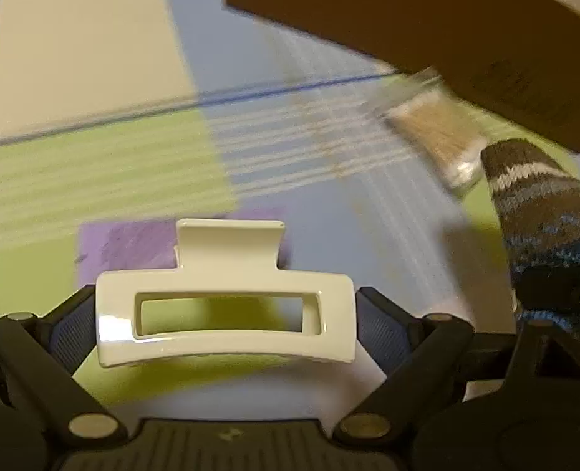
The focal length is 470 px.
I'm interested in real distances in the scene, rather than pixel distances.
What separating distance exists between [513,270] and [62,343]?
179 mm

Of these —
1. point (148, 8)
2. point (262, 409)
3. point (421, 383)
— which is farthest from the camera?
point (148, 8)

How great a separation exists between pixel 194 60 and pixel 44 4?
144mm

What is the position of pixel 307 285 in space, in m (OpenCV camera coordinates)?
(0.006, 0.016, 0.148)

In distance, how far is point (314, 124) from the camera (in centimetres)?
30.6

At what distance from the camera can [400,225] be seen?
0.283 metres

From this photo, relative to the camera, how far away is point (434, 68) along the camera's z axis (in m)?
0.336

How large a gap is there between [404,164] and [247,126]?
10.9 centimetres

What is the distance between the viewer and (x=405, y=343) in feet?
0.365

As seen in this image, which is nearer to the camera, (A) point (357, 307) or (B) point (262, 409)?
(A) point (357, 307)

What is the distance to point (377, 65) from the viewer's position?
1.143ft

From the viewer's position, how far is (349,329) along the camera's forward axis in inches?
5.58

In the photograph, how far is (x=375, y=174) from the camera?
298 mm

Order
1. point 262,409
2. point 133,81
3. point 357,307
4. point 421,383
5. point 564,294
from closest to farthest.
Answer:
point 421,383 → point 357,307 → point 564,294 → point 262,409 → point 133,81

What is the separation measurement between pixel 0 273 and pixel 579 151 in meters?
0.446

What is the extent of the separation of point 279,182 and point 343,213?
4.3 centimetres

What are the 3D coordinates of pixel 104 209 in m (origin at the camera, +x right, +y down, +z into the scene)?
(-0.104, -0.014, 0.246)

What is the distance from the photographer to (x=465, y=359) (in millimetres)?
92

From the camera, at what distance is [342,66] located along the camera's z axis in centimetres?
33.9

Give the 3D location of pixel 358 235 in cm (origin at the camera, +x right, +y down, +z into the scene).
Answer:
(4.0, 0.1, 27.3)

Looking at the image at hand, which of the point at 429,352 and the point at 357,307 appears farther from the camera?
the point at 357,307

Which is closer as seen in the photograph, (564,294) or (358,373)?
(564,294)

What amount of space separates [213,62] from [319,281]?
0.223 meters
